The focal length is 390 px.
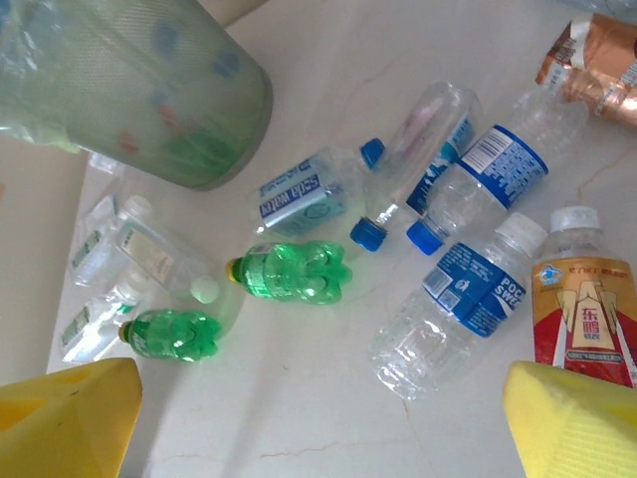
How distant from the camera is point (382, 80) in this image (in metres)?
0.44

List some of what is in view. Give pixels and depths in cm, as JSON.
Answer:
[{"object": "blue-labelled bottle", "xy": [468, 289], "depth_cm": 27.3}]

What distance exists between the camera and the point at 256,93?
0.51m

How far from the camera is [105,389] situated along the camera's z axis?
81mm

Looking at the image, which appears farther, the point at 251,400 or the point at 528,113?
the point at 251,400

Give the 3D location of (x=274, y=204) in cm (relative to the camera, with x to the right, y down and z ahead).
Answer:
(-4.4, -3.6, 40.7)

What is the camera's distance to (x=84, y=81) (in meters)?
0.35

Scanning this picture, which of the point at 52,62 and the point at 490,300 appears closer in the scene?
the point at 490,300

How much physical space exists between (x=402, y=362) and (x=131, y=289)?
0.42 m

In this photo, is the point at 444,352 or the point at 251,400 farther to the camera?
the point at 251,400

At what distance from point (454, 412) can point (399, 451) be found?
5.9cm

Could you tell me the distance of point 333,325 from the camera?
0.40 meters

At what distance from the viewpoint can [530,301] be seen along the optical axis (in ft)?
1.00

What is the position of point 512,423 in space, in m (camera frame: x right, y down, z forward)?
(0.046, 0.044, 0.092)

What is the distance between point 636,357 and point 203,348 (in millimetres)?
391

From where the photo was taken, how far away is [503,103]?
0.36 m

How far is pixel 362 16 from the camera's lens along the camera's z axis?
488 mm

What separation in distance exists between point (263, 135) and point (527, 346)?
1.302 feet
